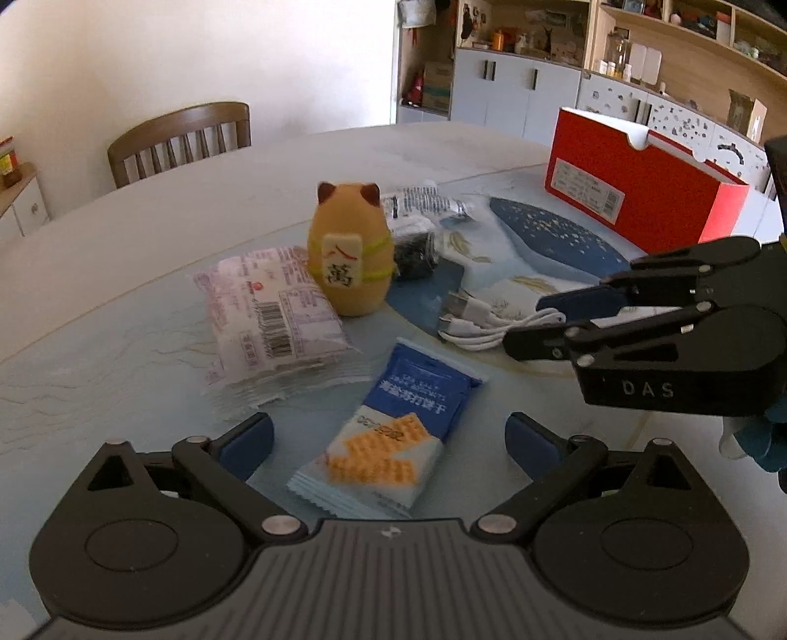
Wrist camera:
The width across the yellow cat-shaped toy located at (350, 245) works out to 4.5 centimetres.
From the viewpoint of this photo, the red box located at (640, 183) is 28.7 centimetres away.
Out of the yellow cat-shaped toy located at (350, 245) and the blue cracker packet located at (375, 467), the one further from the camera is the yellow cat-shaped toy.
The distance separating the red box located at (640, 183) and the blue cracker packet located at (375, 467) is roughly 35.8 centimetres.
